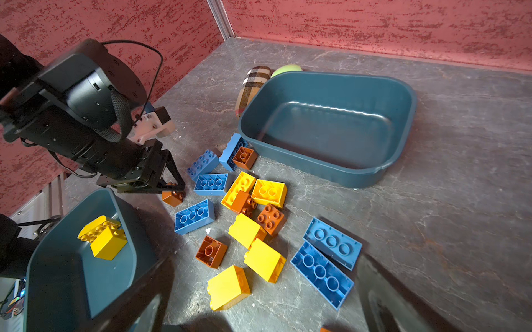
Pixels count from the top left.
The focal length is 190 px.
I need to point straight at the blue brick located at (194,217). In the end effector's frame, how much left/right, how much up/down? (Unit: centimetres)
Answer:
left by 10.9 cm, down by 13.0 cm
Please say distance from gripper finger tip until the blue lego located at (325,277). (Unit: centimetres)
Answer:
16.1 cm
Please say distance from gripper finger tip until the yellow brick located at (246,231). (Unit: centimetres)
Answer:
16.7 cm
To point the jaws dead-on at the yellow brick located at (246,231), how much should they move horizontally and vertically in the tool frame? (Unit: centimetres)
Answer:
left by 1.9 cm, down by 10.8 cm
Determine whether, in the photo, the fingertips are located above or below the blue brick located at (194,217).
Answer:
below
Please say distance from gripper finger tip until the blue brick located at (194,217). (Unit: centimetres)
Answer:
24.5 cm
